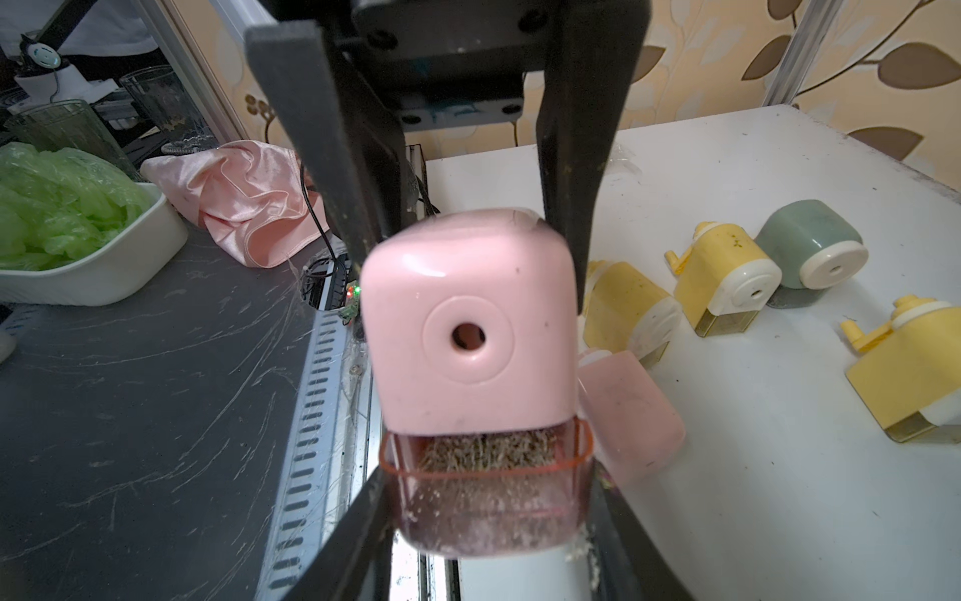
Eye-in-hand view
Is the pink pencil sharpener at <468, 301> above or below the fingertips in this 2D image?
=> above
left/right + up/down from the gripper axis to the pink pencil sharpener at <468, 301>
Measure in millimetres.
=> left 5, up 52
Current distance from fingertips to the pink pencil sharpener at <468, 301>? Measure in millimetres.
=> 53
